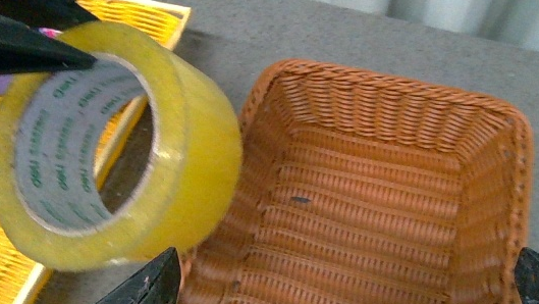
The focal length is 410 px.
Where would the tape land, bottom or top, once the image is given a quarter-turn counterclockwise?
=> bottom
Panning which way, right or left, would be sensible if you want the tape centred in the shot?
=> left
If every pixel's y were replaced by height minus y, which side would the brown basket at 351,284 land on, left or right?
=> right
